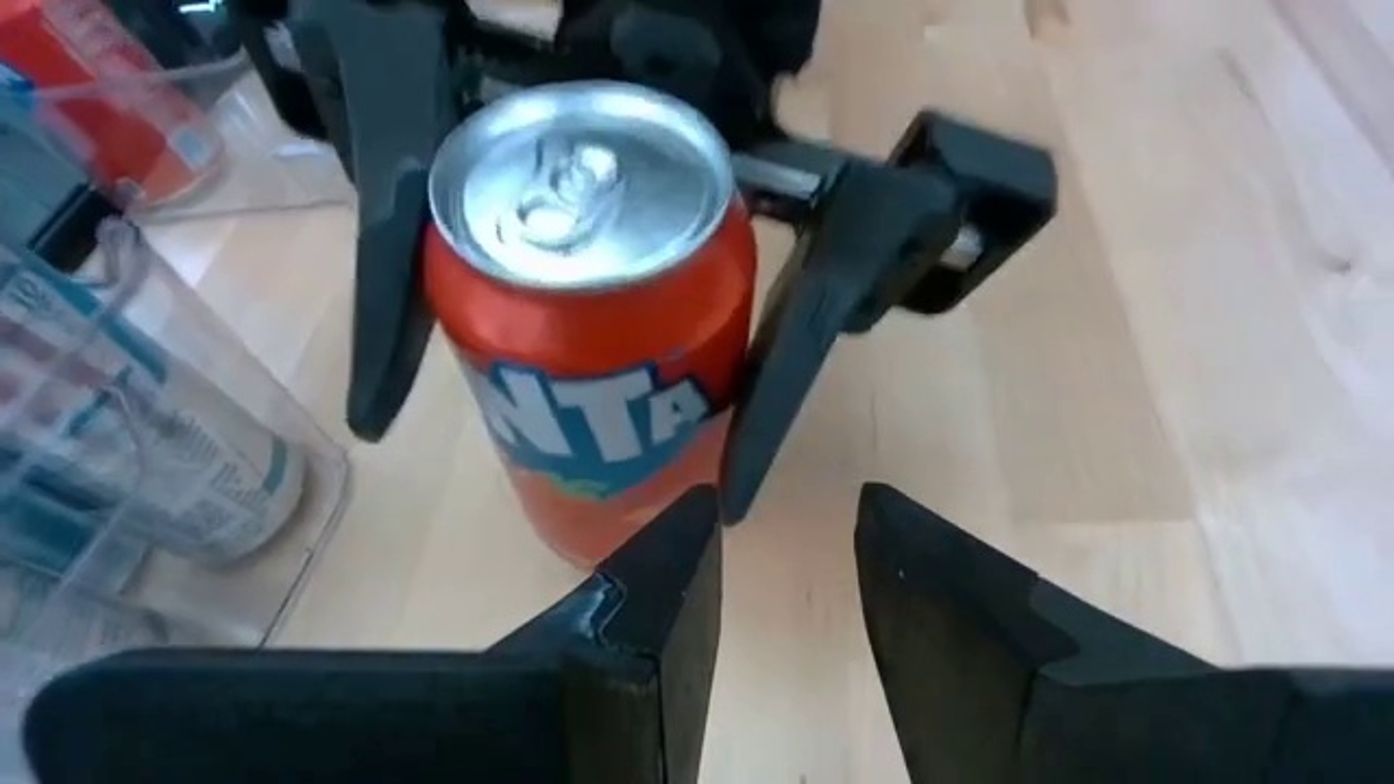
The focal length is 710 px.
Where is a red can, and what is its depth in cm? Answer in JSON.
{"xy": [133, 129], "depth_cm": 37.5}
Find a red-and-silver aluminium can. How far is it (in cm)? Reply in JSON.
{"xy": [589, 236], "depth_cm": 11.0}
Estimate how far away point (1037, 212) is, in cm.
15.1
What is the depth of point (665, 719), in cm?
6.7
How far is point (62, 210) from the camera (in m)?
0.406
